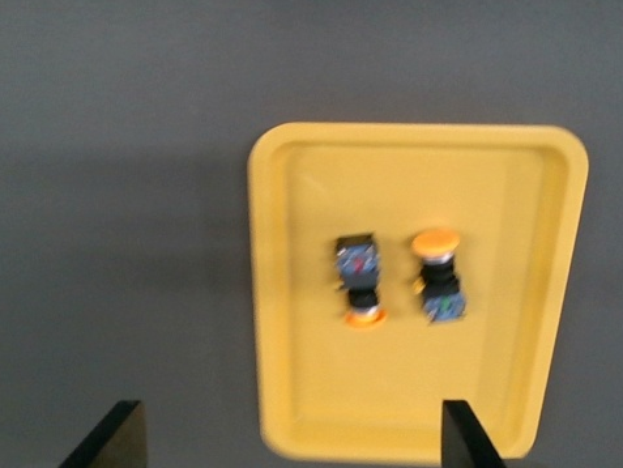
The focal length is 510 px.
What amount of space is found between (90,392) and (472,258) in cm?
41.5

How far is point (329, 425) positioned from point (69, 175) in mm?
352

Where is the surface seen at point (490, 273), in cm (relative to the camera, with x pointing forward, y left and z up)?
(45.6, -16.3, -3.6)

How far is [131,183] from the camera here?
0.452 meters

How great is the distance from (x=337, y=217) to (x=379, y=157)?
2.51 inches

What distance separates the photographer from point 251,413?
530 mm

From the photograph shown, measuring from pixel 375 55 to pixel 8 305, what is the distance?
16.79 inches

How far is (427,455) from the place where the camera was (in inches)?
19.84

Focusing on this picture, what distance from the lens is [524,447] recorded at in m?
0.493

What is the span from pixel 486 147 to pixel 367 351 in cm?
22.0

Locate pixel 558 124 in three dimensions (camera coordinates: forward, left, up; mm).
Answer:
(409, -202, 89)

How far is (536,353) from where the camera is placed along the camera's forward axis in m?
0.459

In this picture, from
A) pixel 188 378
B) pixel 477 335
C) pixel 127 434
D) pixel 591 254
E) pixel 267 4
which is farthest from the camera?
pixel 188 378

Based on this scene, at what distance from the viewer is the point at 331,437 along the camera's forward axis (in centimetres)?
51.7

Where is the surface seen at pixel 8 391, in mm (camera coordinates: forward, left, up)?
(543, 327, -170)

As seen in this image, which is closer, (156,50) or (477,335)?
(156,50)

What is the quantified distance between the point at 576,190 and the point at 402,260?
0.153 m

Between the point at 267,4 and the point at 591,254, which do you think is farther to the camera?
the point at 591,254

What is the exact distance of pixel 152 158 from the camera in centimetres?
44.3

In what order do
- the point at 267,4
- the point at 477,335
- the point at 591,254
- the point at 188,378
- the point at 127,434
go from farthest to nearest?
the point at 188,378 → the point at 477,335 → the point at 591,254 → the point at 267,4 → the point at 127,434

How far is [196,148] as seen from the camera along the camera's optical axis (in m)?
0.437

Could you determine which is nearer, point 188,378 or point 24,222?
point 24,222

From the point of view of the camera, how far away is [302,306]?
47.8 cm
